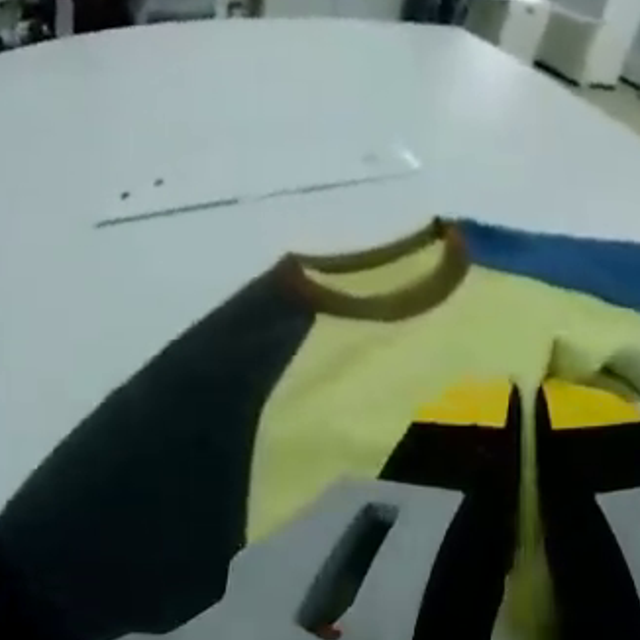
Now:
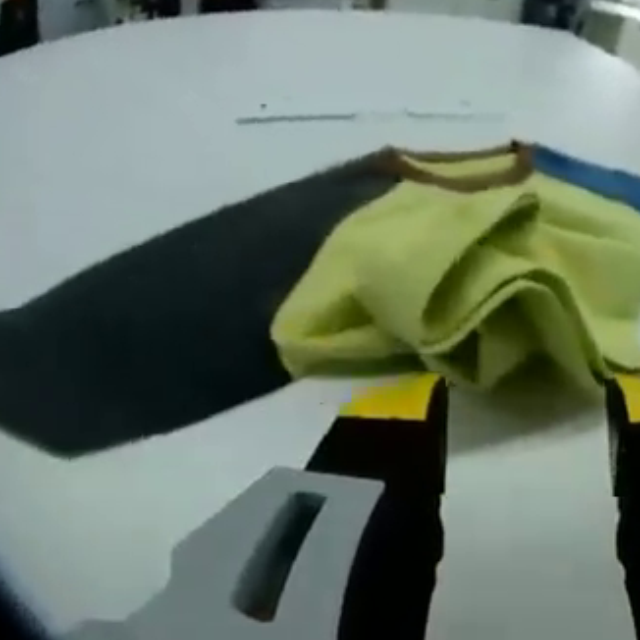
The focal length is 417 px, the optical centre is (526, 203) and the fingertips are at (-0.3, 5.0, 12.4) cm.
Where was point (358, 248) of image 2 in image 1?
[304, 446]
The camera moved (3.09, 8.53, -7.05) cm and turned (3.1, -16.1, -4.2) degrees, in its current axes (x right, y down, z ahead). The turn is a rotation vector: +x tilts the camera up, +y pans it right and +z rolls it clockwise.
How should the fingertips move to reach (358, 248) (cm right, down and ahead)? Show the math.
Same point in image 1: (304, 446)
Lens distortion: too large to triangulate
Estimated depth: about 22.6 cm
Right of the camera: about -9.7 cm
Down from the camera: about 2.6 cm
From the fingertips = (right, down, depth) - fingertips = (-9.7, 2.6, 22.6) - (-0.3, 5.0, 12.4) = (-9.4, -2.4, 10.2) cm
Would closing now pinch that exact spot? no
